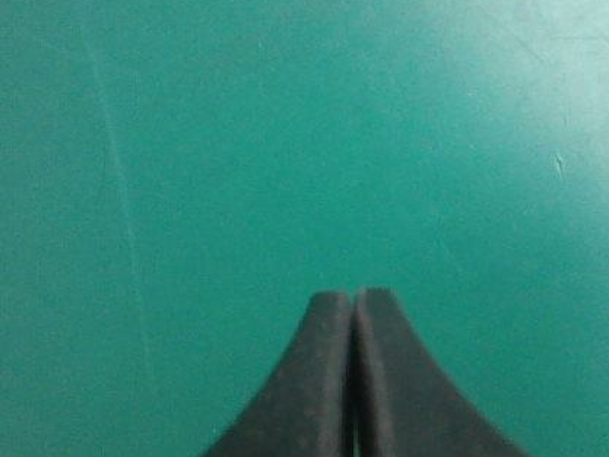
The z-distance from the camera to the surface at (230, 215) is 31 centimetres.
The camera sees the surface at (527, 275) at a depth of 27 centimetres.
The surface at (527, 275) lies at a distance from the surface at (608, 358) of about 4 centimetres.
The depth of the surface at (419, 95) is 28 centimetres.
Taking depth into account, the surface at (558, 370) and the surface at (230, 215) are 14 centimetres apart.
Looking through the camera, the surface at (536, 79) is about 26 centimetres away.
